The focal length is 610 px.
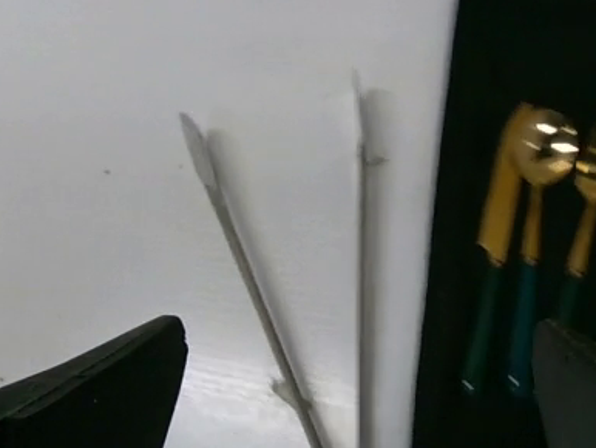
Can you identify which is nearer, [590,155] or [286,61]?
[590,155]

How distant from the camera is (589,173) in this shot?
14.32 inches

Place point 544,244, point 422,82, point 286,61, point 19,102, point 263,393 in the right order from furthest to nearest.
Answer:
1. point 19,102
2. point 286,61
3. point 422,82
4. point 263,393
5. point 544,244

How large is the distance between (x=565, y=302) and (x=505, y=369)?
0.055m

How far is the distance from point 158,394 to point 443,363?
0.828 ft

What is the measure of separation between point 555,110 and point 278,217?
196 millimetres

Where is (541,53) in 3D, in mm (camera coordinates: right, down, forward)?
(163, -115, 395)

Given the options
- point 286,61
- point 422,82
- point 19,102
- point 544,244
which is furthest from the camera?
point 19,102

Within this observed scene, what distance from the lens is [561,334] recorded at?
0.123 metres

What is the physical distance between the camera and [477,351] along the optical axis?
349 mm

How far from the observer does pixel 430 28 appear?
428 millimetres

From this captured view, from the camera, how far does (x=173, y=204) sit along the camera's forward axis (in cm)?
43.7

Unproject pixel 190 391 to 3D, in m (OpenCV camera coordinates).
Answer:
(-0.068, 0.108, 0.398)

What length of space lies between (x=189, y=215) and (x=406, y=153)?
155 mm

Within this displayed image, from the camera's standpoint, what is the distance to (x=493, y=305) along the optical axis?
0.356 m

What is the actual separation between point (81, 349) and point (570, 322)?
0.318 meters

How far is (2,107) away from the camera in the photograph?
489 millimetres

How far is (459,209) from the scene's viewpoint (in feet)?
1.260

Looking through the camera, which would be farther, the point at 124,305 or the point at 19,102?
the point at 19,102

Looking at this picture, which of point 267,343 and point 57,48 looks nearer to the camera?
point 267,343

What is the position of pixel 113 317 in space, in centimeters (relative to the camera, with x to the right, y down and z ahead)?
(-12.3, 6.4, 42.5)

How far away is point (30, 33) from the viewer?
50.3 cm

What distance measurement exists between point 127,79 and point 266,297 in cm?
19.9
